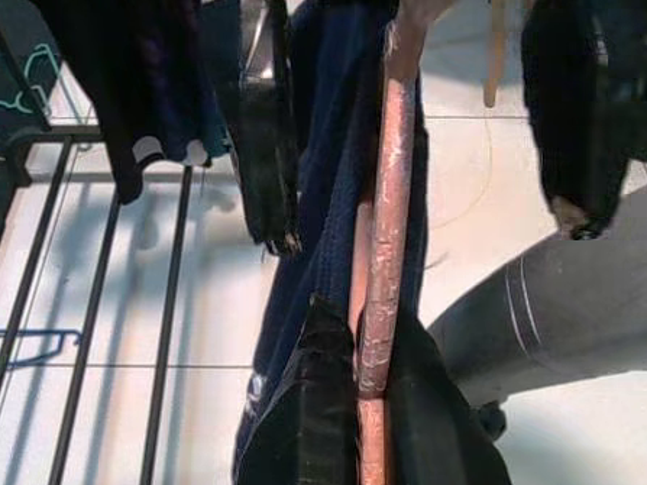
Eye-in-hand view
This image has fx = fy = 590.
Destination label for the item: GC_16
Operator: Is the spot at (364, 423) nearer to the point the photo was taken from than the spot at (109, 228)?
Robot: yes
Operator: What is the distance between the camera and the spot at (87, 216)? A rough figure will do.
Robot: 103 cm
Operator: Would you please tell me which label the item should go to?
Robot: The item should go to GC_16.
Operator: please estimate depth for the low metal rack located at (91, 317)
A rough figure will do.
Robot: 90 cm
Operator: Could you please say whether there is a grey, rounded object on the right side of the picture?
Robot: Yes, there is a grey, rounded object on the right side.
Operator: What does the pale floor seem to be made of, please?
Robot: Smooth tiles
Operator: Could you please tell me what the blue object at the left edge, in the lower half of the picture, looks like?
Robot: It looks like a blue clothes hanger.
